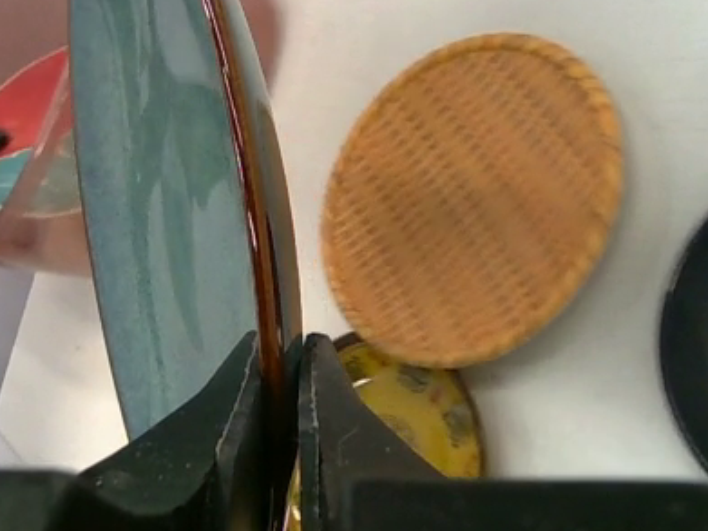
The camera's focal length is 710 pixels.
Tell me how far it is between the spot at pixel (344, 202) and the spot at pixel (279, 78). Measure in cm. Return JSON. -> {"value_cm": 16.5}
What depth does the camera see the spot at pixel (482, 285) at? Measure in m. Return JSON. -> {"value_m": 0.356}
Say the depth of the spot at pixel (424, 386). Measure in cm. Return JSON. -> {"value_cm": 37.6}
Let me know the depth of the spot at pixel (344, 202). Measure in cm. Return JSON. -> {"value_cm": 42.4}
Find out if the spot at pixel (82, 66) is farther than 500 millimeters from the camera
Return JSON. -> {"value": false}
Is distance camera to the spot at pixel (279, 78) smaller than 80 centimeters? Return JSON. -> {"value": true}
